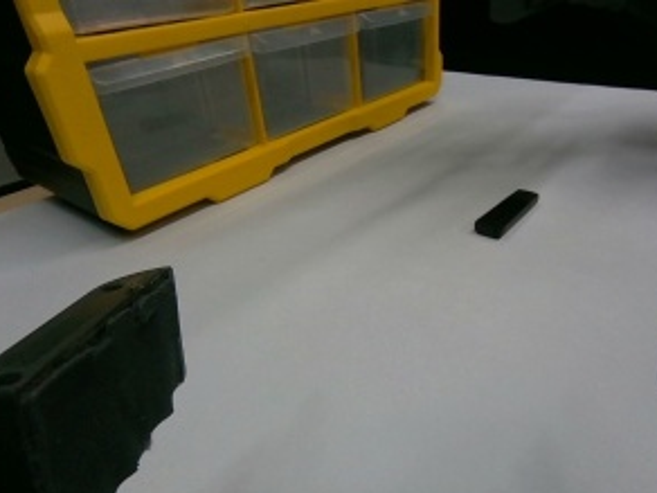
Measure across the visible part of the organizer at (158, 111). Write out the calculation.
Real size ≈ 34.4 cm
Edges: (1, 114), (406, 114)
Apparent size = 406 − 1 = 405 px
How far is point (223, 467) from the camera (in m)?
0.174
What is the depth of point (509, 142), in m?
0.438
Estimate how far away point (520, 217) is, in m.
0.316
